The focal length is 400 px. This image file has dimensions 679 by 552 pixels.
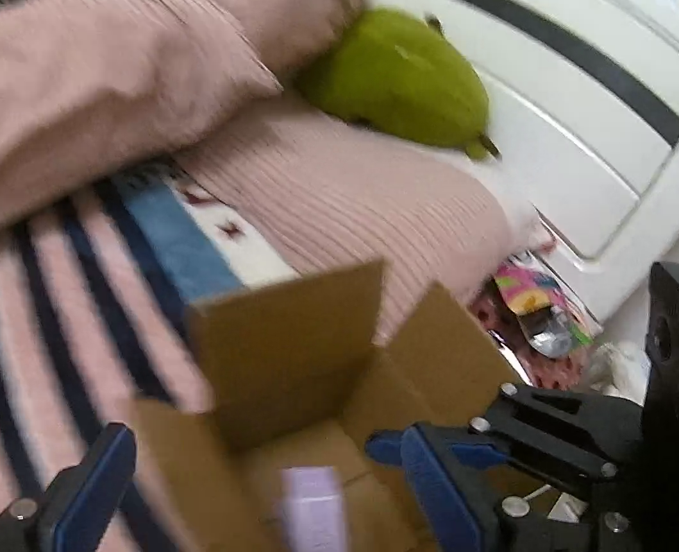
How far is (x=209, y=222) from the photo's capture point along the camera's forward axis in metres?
0.477

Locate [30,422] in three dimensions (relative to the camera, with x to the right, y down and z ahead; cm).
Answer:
(-25.6, 11.8, 23.8)

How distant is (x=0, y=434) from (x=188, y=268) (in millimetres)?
267

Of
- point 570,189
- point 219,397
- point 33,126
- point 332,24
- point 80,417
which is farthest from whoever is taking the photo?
point 570,189

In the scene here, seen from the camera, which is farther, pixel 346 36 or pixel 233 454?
pixel 346 36

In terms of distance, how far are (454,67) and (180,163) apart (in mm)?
454

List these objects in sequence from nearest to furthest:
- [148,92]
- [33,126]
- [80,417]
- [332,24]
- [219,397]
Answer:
1. [219,397]
2. [80,417]
3. [33,126]
4. [148,92]
5. [332,24]

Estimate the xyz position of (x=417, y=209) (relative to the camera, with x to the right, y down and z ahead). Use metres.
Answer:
(0.095, -0.080, 0.464)

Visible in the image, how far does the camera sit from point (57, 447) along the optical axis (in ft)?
0.773

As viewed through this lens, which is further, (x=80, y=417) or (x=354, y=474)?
(x=354, y=474)

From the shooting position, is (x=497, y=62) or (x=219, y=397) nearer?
(x=219, y=397)

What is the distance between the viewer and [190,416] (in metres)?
0.190

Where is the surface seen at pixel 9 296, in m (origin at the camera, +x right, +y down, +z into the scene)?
(-0.342, 0.012, 0.307)

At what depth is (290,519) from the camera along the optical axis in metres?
0.244

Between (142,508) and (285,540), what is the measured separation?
0.374ft

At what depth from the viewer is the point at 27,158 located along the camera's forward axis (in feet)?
1.039

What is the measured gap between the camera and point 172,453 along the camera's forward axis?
0.145m

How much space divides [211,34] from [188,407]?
421 millimetres

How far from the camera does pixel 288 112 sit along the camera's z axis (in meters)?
0.587

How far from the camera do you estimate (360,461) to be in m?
0.329

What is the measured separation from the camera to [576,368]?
1.729ft

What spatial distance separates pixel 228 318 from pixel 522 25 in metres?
0.709

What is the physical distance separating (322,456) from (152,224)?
13.21 inches
